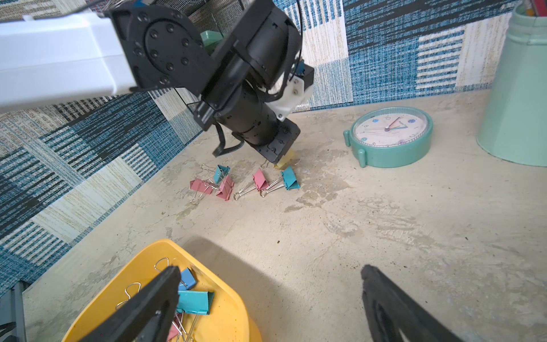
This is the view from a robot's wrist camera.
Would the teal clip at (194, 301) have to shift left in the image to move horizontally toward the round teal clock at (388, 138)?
No.
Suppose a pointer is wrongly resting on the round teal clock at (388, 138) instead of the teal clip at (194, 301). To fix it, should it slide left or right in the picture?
Left.
